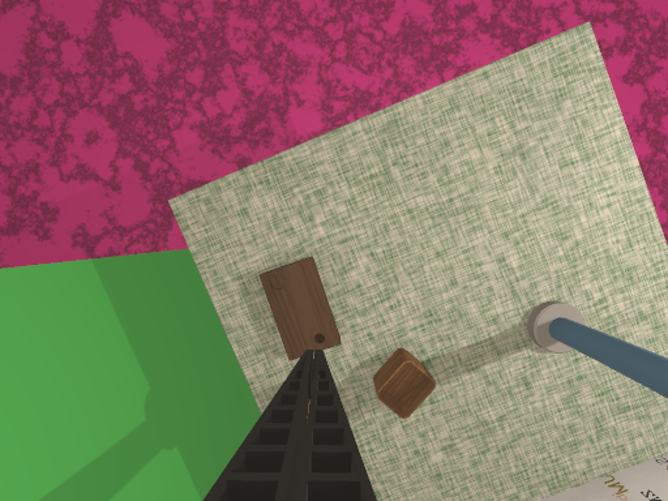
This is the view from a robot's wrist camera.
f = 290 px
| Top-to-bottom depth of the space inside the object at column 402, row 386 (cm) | 5.1 |
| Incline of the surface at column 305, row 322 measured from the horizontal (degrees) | 0 |
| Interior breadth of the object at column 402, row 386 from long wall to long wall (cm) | 6.3 |
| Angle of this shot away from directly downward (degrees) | 4 |
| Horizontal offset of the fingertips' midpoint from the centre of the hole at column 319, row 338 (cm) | 11.2 |
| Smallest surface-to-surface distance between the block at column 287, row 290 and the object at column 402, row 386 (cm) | 9.2 |
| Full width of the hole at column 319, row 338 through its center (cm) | 1.8 |
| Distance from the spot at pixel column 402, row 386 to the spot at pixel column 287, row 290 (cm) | 27.7 |
